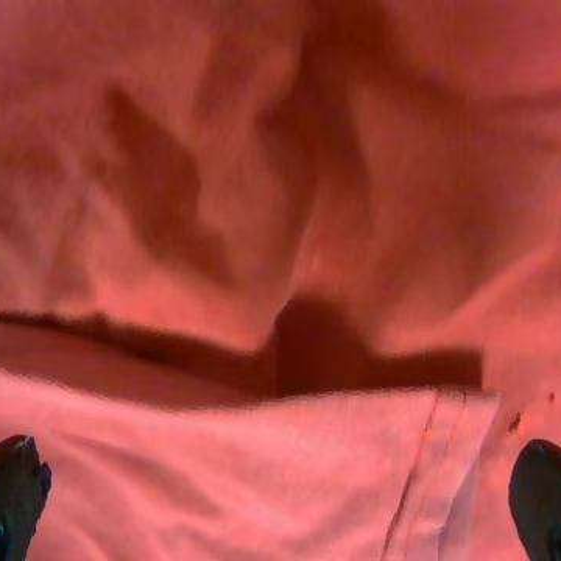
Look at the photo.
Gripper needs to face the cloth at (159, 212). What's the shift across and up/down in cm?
That's 3.0 centimetres left and 3.4 centimetres up.
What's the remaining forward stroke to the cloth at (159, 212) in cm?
Around 5.0 centimetres forward.
